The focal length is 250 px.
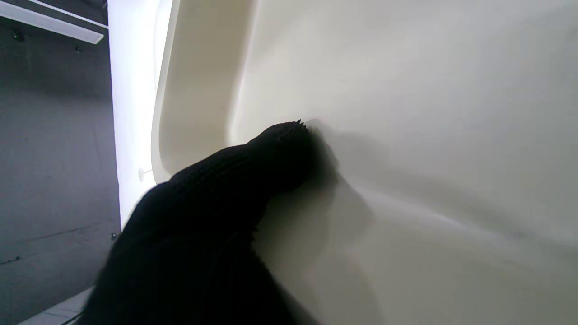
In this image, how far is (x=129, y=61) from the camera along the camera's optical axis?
72.6cm

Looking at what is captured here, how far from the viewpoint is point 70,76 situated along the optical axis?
9.064ft

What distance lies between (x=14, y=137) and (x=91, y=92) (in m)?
0.898

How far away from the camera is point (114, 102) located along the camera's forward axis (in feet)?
2.557

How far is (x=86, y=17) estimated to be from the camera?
9.597ft

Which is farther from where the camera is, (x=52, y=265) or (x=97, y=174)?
(x=97, y=174)

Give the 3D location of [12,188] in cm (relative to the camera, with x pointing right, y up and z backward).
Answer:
(-238.4, -19.6, -213.5)

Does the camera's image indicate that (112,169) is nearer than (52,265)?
No

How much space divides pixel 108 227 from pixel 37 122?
1.249 metres

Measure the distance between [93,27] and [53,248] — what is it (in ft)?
8.466

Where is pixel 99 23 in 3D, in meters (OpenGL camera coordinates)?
(-2.273, 1.767, -3.014)

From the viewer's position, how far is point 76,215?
2394 millimetres

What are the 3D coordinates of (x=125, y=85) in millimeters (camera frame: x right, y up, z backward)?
(-473, 243, -738)

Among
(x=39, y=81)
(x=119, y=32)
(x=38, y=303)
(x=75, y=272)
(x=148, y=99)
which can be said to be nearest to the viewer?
(x=148, y=99)

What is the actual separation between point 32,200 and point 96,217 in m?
0.519

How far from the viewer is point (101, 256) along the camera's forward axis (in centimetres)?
241.2

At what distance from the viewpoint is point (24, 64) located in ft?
8.144

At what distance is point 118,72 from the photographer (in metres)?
0.768

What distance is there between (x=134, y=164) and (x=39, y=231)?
93.32 inches

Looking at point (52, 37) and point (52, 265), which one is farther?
point (52, 37)

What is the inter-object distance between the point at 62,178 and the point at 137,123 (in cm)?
249.0

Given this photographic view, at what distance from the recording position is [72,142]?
257.8 cm

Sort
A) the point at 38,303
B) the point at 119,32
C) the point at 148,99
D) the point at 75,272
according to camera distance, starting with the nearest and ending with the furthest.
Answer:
the point at 148,99, the point at 119,32, the point at 38,303, the point at 75,272
